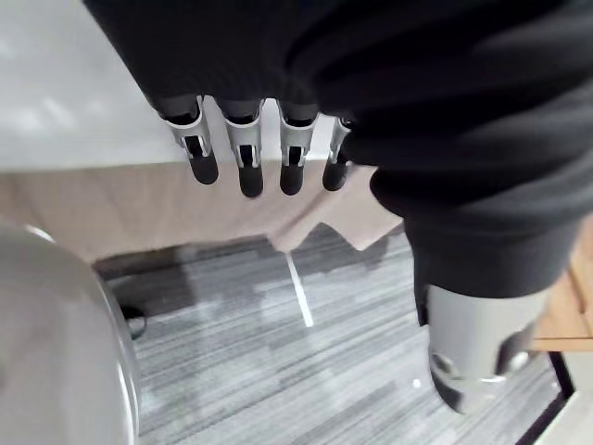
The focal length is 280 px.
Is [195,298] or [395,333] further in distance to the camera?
[395,333]

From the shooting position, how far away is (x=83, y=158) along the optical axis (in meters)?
0.167

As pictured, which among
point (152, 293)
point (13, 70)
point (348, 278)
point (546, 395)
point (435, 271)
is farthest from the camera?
point (546, 395)

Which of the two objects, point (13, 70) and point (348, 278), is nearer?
point (13, 70)

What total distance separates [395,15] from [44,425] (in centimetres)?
23.8

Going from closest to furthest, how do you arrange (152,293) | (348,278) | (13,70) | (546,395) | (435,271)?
1. (435,271)
2. (13,70)
3. (152,293)
4. (348,278)
5. (546,395)

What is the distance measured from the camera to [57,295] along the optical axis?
0.172 meters

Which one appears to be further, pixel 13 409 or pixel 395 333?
pixel 395 333

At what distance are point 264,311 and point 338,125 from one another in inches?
23.71

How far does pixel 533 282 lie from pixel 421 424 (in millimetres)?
960

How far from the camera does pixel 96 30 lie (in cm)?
13.1

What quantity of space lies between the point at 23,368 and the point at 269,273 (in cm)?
54.2

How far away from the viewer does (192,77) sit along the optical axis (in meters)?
0.070

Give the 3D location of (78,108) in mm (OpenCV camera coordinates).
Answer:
(-120, -65, 148)

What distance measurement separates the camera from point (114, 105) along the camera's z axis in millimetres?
154

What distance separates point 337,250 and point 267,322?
0.282 m

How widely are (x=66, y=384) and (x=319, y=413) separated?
635mm

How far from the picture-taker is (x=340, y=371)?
719 mm

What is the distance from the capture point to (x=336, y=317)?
2.462 ft

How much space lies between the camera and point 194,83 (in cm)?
7.3

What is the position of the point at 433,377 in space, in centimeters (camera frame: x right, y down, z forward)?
(3.7, 4.1, 7.9)

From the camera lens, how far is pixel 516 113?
0.040 m

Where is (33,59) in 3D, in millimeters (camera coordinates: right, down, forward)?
(-127, -81, 129)
